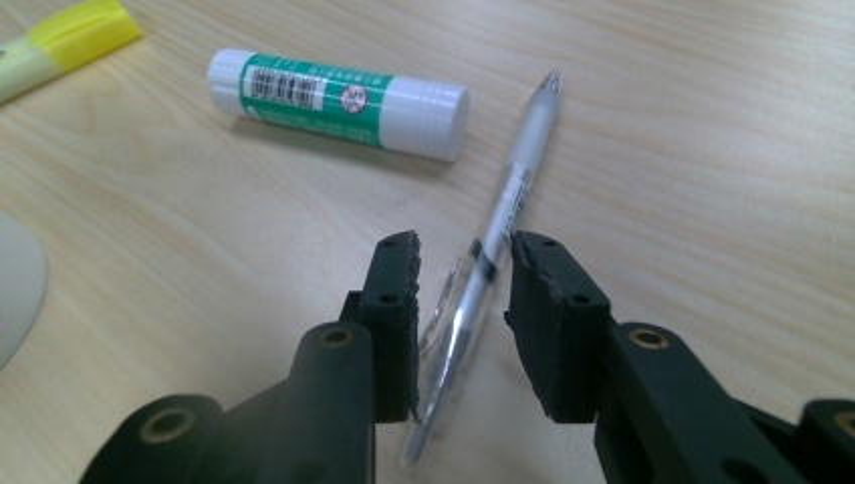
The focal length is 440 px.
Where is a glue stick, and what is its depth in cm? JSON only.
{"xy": [400, 113], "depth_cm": 14.5}
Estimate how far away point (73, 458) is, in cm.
12.2
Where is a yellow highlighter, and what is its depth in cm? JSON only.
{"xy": [87, 29], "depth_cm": 20.0}
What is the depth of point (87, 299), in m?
0.146
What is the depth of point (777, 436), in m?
0.061
